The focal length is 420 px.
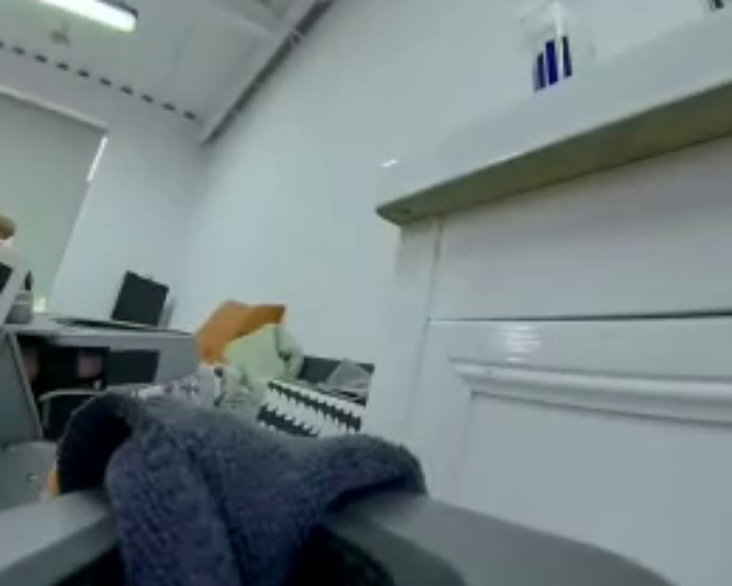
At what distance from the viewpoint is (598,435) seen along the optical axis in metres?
0.233

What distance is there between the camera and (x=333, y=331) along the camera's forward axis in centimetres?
140.2

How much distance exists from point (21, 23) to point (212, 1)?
2.074m

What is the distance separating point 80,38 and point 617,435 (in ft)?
13.768

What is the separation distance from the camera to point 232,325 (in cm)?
158.8

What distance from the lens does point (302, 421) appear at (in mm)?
686

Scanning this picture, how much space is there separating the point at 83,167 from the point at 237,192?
1983 mm

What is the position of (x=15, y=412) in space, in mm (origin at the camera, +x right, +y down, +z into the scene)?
(-156, 60, 150)

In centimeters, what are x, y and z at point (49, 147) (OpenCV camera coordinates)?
(-298.2, -140.6, 318.7)

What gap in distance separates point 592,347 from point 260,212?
7.293 ft

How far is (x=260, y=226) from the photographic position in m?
2.236

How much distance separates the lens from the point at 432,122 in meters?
1.287

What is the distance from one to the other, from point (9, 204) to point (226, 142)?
2208mm

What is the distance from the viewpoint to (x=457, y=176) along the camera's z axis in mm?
316

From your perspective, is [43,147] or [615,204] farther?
[43,147]

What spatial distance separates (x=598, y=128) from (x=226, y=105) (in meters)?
3.677

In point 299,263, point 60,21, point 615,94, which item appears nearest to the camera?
point 615,94

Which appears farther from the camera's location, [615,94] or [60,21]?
[60,21]

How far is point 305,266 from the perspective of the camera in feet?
5.554

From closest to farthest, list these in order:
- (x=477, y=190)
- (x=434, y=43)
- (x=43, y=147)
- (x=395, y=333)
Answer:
(x=477, y=190)
(x=395, y=333)
(x=434, y=43)
(x=43, y=147)

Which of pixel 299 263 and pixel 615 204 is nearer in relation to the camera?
pixel 615 204

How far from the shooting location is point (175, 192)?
382.4 centimetres

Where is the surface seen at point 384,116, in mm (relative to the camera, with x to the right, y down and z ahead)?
(87, -638, 1519)
